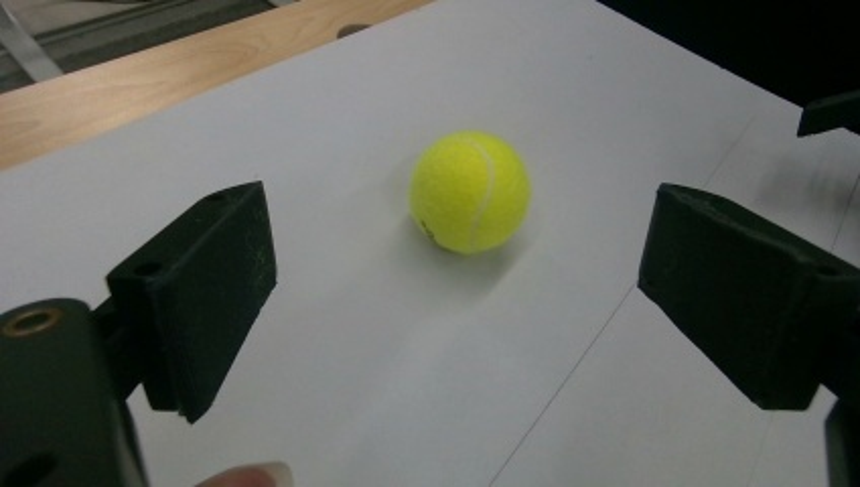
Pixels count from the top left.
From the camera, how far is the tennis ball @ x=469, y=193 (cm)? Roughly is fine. 22 cm.
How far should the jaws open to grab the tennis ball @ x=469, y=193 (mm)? 63 mm.
